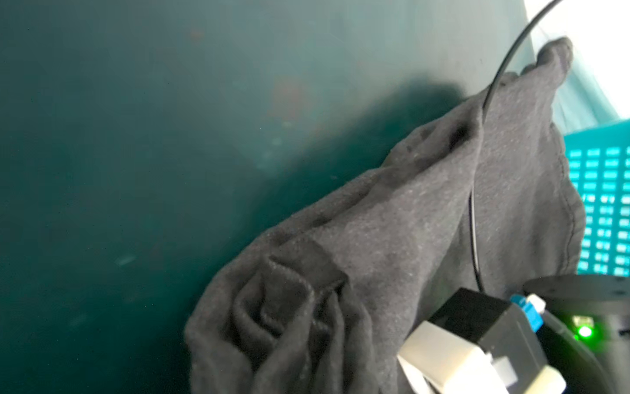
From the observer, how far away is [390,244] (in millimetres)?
99

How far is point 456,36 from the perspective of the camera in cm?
18.5

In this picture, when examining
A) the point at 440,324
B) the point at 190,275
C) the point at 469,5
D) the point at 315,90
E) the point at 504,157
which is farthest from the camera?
the point at 469,5

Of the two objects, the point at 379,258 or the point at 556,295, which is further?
the point at 556,295

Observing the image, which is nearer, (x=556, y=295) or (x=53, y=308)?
(x=53, y=308)

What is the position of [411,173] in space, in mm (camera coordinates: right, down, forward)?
(35, -8, 110)

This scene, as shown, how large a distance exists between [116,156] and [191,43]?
0.109ft

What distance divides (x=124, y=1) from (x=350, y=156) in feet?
0.274

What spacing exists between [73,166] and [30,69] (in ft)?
0.060

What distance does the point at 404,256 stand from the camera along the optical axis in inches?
3.97

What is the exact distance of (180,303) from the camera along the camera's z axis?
0.076 m

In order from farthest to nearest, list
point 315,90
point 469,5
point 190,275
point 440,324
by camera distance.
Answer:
point 469,5, point 440,324, point 315,90, point 190,275

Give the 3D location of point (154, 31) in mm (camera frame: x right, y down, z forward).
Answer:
(-38, -37, 69)

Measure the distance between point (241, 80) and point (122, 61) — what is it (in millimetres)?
31

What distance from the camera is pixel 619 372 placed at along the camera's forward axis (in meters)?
0.144

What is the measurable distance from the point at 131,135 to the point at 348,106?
0.259 ft

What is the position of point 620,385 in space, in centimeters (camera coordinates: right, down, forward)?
(14.2, 8.3, 14.1)

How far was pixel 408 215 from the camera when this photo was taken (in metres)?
0.102

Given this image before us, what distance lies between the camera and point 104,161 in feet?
0.206

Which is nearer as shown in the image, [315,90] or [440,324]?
[315,90]

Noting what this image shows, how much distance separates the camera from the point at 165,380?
0.243ft

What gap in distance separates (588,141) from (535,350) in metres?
0.276

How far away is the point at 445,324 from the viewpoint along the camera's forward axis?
12.8 centimetres
